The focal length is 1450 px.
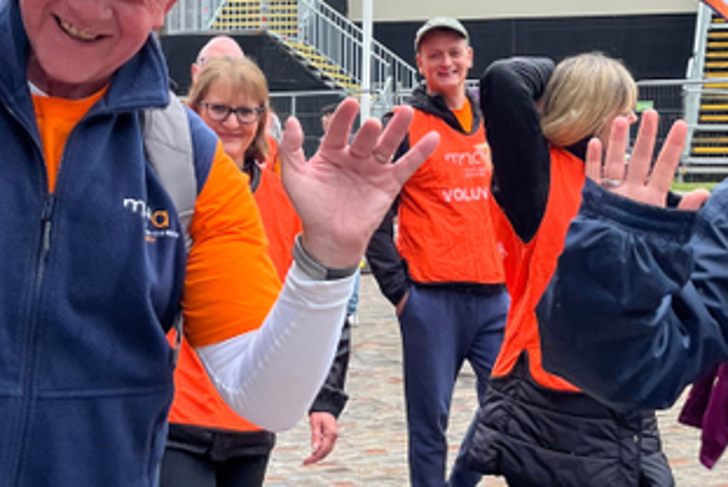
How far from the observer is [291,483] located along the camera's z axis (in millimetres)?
7509

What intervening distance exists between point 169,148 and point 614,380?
850 millimetres

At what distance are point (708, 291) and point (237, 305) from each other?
82 cm

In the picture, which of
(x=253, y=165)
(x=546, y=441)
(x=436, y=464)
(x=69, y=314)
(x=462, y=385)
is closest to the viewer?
(x=69, y=314)

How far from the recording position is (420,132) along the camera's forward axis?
246 inches

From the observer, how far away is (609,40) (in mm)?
27193

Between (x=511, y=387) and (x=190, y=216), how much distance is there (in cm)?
179

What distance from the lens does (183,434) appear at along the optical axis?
161 inches

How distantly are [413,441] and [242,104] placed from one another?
201cm

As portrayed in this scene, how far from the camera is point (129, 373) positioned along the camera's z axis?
2.32m

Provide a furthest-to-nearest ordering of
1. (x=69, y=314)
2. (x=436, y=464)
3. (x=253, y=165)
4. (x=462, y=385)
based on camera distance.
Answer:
(x=462, y=385) → (x=436, y=464) → (x=253, y=165) → (x=69, y=314)

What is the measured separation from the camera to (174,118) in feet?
8.20

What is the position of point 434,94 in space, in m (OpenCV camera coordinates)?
(0.31, -0.65, 6.36)

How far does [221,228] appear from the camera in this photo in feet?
8.29

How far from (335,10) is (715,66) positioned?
7.42 m

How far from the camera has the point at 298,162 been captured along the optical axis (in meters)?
2.43

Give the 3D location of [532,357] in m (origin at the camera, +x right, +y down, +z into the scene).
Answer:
(0.47, 0.31, 4.01)

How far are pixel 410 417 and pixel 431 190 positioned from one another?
3.26ft

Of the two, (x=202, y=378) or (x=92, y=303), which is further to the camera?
(x=202, y=378)

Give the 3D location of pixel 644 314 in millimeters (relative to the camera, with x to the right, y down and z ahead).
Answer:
(407, 104, 2093)

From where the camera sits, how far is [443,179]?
6302 mm

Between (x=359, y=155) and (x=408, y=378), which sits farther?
(x=408, y=378)

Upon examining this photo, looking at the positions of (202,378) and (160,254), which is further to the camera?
(202,378)
